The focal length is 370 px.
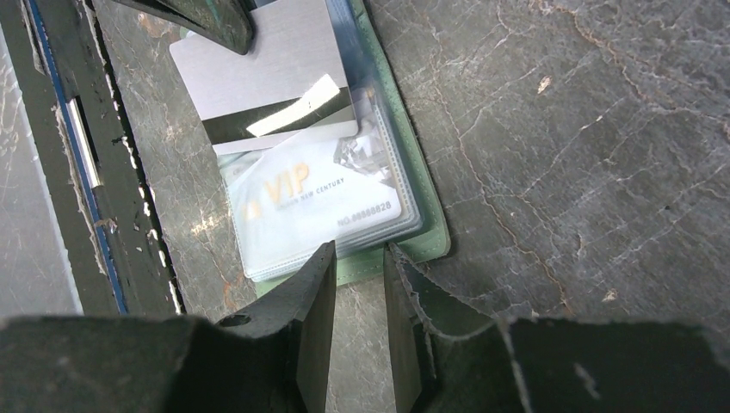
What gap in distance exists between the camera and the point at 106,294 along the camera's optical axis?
0.882 feet

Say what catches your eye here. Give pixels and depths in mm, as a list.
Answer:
- VIP card [318,198]: 156 mm

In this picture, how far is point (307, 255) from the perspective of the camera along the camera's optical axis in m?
0.159

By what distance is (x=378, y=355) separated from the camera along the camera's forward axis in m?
0.165

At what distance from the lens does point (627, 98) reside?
0.371 ft

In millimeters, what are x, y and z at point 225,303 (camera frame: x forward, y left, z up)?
(211, 79, -54)

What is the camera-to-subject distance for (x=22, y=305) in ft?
1.125

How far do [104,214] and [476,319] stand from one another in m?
0.281

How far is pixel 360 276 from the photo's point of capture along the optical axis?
161mm

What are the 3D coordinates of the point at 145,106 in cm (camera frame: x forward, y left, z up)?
(23.3, 13.7, 6.4)

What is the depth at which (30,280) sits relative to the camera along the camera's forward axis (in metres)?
0.330

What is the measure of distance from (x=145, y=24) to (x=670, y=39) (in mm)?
261

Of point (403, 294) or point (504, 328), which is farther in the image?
point (403, 294)

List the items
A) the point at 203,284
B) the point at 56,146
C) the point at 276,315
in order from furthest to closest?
the point at 56,146 → the point at 203,284 → the point at 276,315

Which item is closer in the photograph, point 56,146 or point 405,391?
point 405,391

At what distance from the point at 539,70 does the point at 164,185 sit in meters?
0.213

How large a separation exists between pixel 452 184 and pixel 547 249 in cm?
4.0

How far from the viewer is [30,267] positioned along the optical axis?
1.076 feet
